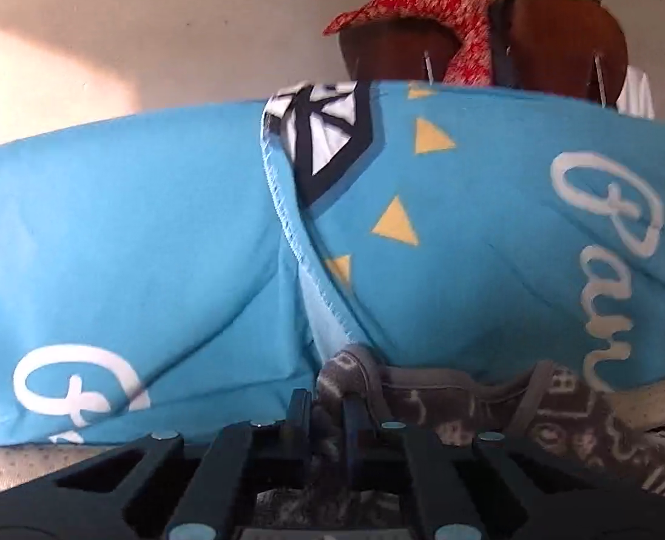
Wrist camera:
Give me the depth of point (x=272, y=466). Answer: The depth is 85mm.
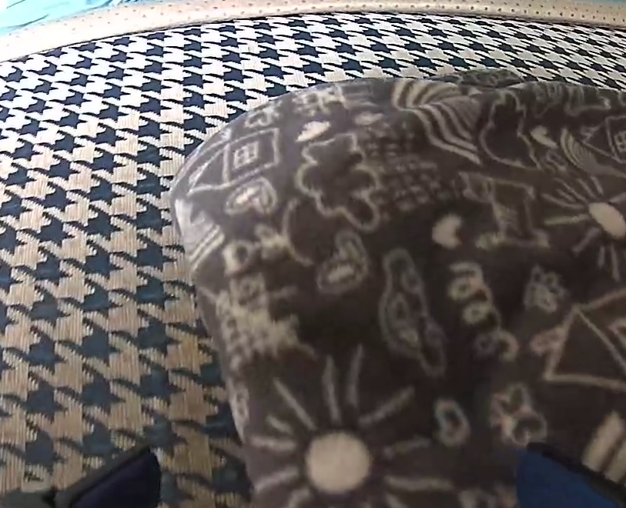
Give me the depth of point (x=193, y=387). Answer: The depth is 215mm.
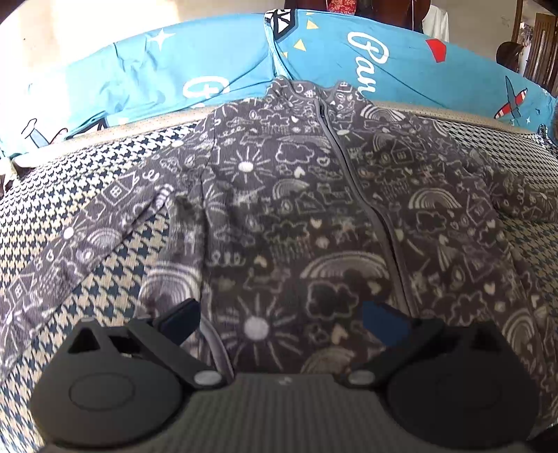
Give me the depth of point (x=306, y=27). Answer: The depth is 331mm.
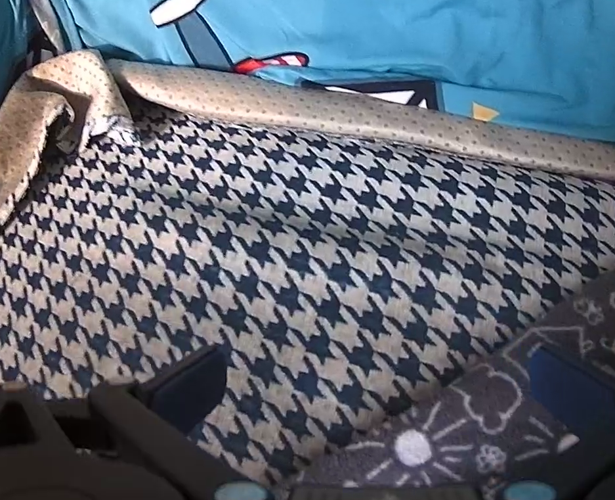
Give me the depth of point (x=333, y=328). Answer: The depth is 265mm.
